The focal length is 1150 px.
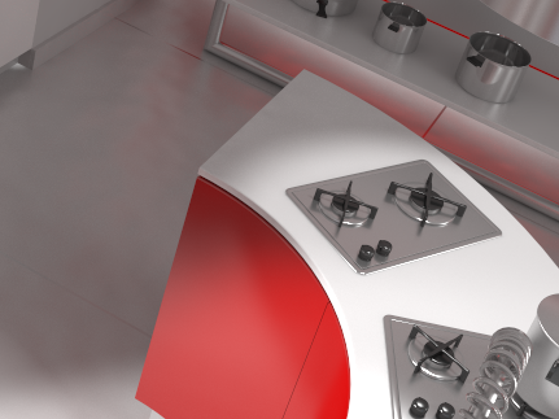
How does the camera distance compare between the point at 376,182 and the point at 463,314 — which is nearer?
the point at 463,314

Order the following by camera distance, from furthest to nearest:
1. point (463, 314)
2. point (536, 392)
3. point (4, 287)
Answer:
point (4, 287), point (463, 314), point (536, 392)

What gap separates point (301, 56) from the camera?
4.96m

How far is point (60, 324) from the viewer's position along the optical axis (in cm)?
336

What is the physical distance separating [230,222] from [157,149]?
155cm

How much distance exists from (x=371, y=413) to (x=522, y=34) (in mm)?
2686

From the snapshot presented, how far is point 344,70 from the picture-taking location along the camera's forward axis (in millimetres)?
4960

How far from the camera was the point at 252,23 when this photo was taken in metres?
5.07

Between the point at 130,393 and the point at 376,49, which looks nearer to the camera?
the point at 130,393

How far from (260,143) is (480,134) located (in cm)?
226

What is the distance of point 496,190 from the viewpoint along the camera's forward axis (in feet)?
14.8

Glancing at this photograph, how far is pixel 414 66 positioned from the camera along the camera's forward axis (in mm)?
4274

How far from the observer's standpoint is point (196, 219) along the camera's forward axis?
8.89ft

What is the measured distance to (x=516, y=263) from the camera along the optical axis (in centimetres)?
267

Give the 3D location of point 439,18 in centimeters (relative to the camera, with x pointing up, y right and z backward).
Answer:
(77, 65, -463)

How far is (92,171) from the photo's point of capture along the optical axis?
395cm

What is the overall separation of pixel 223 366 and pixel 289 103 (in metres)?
0.68

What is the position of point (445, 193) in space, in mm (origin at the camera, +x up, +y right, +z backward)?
(39, 403, -2805)

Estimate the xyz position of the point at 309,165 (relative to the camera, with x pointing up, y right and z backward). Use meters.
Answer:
(0.11, 0.07, -2.76)

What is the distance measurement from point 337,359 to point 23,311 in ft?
4.31

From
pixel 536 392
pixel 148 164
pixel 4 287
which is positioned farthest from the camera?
pixel 148 164

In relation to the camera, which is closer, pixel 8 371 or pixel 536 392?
pixel 536 392

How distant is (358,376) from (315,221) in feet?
1.49
